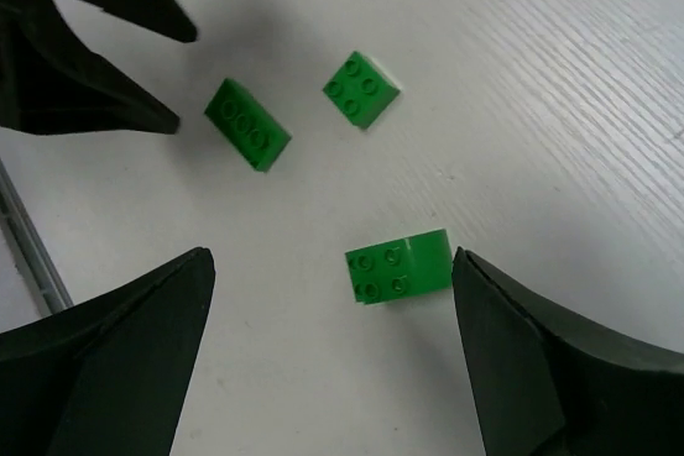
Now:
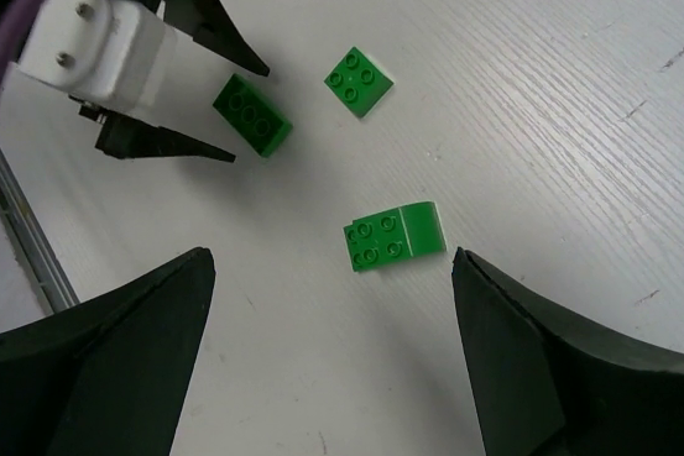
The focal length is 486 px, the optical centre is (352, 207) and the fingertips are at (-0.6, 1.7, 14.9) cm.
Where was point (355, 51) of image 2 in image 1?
[356, 56]
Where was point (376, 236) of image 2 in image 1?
[379, 270]
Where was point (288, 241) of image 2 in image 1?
[287, 264]
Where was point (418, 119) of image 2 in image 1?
[428, 133]
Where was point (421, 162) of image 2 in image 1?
[431, 182]
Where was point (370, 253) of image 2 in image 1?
[372, 289]
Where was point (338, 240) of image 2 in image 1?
[340, 266]
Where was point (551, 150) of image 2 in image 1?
[581, 174]
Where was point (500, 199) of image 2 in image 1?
[520, 228]
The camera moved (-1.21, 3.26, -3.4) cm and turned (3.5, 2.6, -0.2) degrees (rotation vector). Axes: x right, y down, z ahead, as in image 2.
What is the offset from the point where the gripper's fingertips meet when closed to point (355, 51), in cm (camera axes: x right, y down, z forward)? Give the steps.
In image 1: (356, 56)
Lens distortion: small
Corrected for the turn = (356, 56) rotated by (-3.5, -2.6, 0.2) degrees = (335, 88)
Shift in y = 88 − 51 = 37 px
Pixels from centre = 88 − 207 = -119 px
Depth = (focal length × move down − pixels from centre × move ahead) / shift = (486 × 3.26 − (-119) × (-3.4)) / 37 = (1584.36 − 404.6) / 37 = 1179.76 / 37 = 31.9 cm
Right of the camera = (x − centre x) × depth / focal length = (355 − 352) × 31.9 / 486 = 0.2 cm
Down from the camera = (y − centre y) × depth / focal length = (51 − 207) × 31.9 / 486 = -10.2 cm
Offset = (right, down, depth) − fingertips = (0.2, -10.2, 31.9) − (-0.6, 1.7, 14.9) = (0.8, -11.9, 17.0) cm
Would closing now pinch that exact spot? no
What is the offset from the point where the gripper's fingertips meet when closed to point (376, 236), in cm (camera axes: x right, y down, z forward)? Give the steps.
In image 1: (379, 270)
Lens distortion: small
Corrected for the turn = (379, 270) rotated by (-3.5, -2.6, 0.2) degrees = (357, 300)
Shift in y = 300 − 236 = 64 px
Pixels from centre = 300 − 207 = 93 px
Depth = (focal length × move down − pixels from centre × move ahead) / shift = (486 × 3.26 − 93 × (-3.4)) / 64 = (1584.36 − (-316.2)) / 64 = 1900.56 / 64 = 29.7 cm
Right of the camera = (x − centre x) × depth / focal length = (376 − 352) × 29.7 / 486 = 1.5 cm
Down from the camera = (y − centre y) × depth / focal length = (236 − 207) × 29.7 / 486 = 1.8 cm
Offset = (right, down, depth) − fingertips = (1.5, 1.8, 29.7) − (-0.6, 1.7, 14.9) = (2.1, 0.1, 14.8) cm
Would closing now pinch that exact spot? no
